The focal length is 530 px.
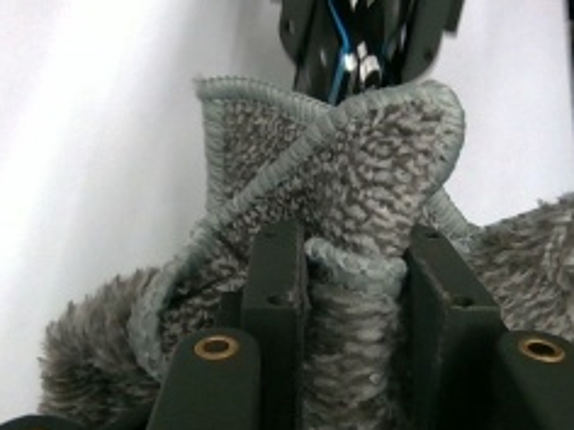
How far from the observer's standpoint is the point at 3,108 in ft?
0.70

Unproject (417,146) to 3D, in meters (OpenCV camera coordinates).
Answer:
(0.024, -0.013, 0.098)

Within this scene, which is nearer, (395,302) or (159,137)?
(395,302)

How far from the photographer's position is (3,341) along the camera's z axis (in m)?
0.18

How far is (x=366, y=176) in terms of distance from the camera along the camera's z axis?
0.10m

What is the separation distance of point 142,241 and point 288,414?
0.13 m

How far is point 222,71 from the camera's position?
224 mm

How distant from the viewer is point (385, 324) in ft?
0.30

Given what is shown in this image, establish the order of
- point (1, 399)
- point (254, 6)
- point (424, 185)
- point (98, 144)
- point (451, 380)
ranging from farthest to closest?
point (254, 6)
point (98, 144)
point (1, 399)
point (424, 185)
point (451, 380)

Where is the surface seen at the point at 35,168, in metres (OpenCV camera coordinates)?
(-0.096, -0.018, 0.205)

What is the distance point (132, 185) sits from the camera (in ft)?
0.67

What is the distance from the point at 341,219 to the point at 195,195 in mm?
117

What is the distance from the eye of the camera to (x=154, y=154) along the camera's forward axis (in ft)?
0.69

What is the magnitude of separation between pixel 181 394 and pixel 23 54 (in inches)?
8.09

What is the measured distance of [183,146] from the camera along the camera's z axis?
21.1 cm

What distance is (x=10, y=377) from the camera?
0.18m

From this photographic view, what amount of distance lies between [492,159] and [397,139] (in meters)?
0.13

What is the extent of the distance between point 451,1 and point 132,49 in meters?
0.13

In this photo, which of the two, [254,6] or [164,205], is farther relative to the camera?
[254,6]

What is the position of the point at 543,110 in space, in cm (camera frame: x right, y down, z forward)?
(11.1, -4.5, 22.5)

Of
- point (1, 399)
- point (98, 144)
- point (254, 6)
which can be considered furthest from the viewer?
point (254, 6)

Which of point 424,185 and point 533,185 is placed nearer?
point 424,185

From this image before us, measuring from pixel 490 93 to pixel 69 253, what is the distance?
0.601 ft
